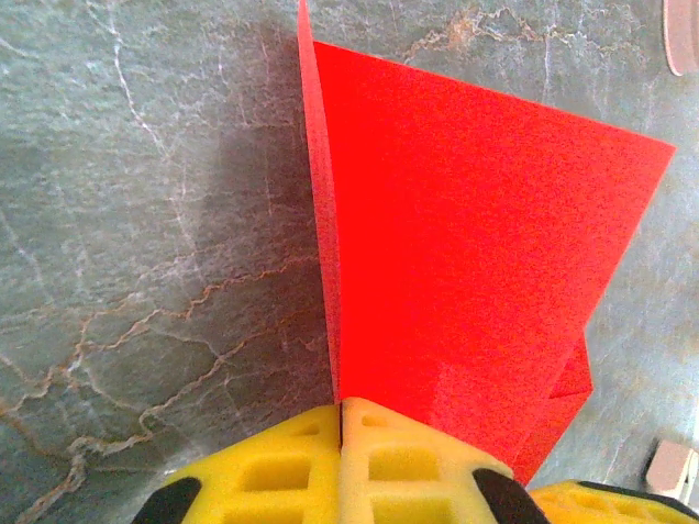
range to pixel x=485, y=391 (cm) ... 14.8
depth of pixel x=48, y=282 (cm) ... 7.2
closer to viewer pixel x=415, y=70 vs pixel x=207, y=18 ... pixel x=207, y=18
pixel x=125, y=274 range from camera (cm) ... 8.0
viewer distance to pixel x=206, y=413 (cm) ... 9.4
